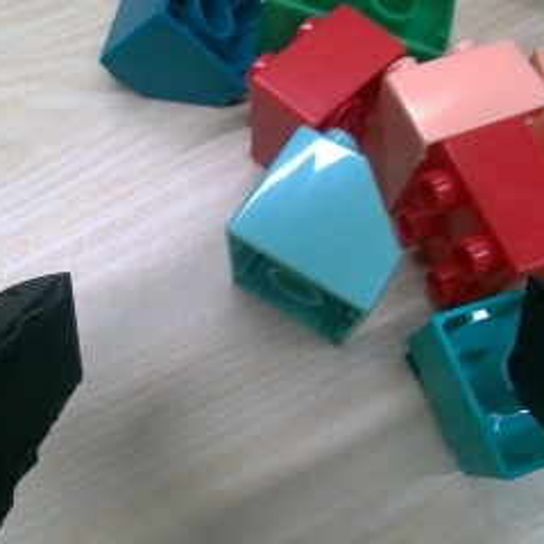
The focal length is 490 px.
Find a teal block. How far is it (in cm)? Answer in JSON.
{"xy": [313, 245], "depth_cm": 9.4}
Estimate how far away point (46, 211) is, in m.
0.134
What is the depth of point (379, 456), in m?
0.110
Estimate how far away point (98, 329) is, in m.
0.122
